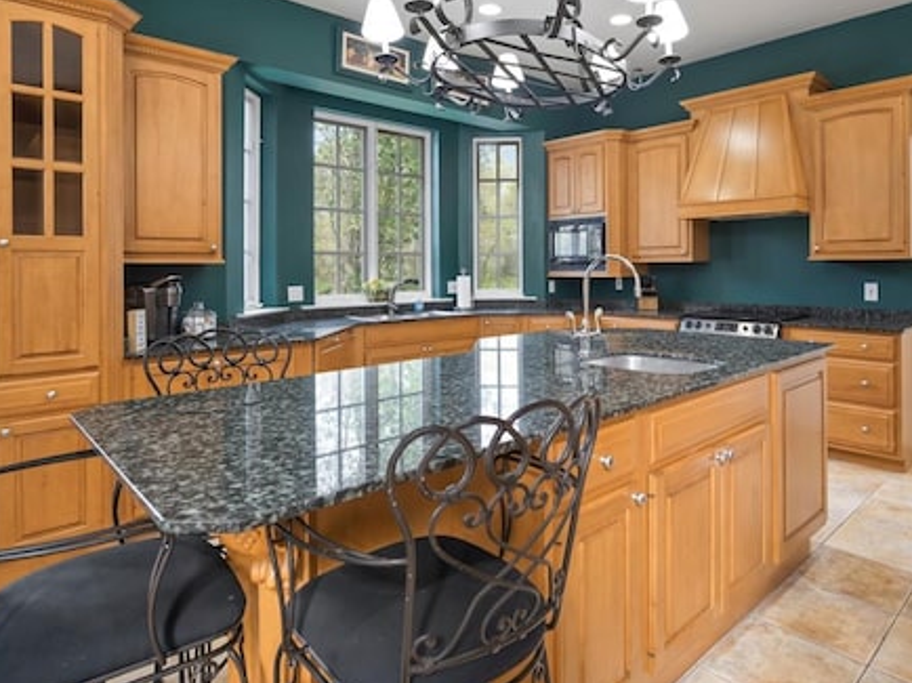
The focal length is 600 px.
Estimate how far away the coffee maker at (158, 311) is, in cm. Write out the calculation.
Opposite edges: (143, 284), (142, 355)
True size ≈ 35.8 cm
Apparent size = √((143 - 142)² + (355 - 284)²) = 71 px
Depth = focal length · true size / apparent size = 600 · 35.8 / 71 = 302.5 cm
